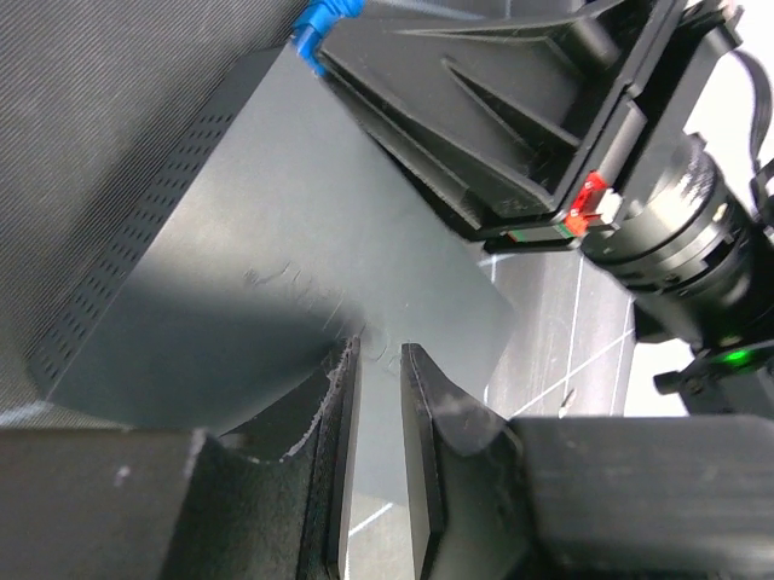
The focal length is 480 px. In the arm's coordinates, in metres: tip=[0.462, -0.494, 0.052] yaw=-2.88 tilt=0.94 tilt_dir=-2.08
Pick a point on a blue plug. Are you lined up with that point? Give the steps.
Blue plug: at (307, 27)
Where the gripper would land, going straight down: (362, 344)
Offset right in the image: about -0.009 m
Offset up in the image: about 0.094 m
Image right, in the arm's axes = (cos(yaw), sin(yaw)) = (cos(-2.88), sin(-2.88)) = (-0.966, -0.259)
Image up, in the arm's axes = (-sin(yaw), cos(yaw)) = (0.259, -0.966)
Move = offset right * image right + offset up * image up = -0.009 * (-0.966, -0.259) + 0.094 * (0.259, -0.966) = (0.033, -0.088) m
New position = tip + move = (0.462, -0.494) + (0.033, -0.088) = (0.495, -0.582) m
Distance to move = sqrt(0.033^2 + (-0.088)^2) = 0.094 m
Lined up (within 0.02 m)? 0.094 >= 0.02, so no
